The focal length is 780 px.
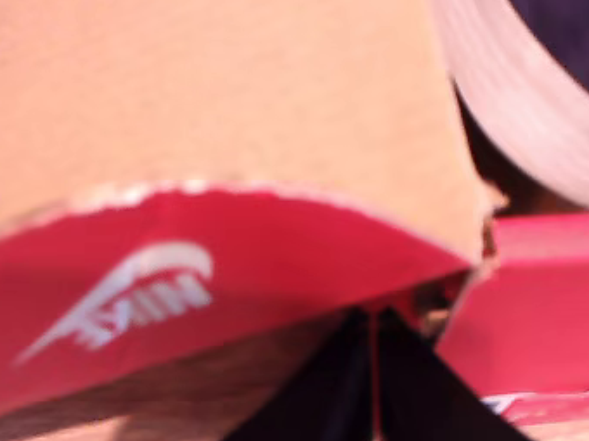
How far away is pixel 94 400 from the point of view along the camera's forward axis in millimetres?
196

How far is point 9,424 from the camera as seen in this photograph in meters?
0.192

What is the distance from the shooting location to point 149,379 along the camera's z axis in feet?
0.653

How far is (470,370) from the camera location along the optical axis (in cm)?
13.8

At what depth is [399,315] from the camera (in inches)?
4.72

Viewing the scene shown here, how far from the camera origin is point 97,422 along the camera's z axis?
195mm

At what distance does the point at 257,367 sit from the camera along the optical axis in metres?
0.202
